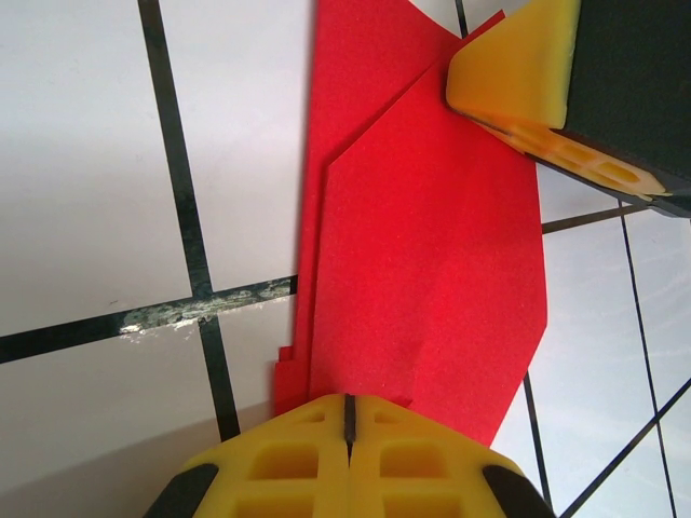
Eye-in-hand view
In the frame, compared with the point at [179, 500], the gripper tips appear higher.
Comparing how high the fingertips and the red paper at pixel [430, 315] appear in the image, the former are lower.
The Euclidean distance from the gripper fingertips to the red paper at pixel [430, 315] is 3.7 centimeters.
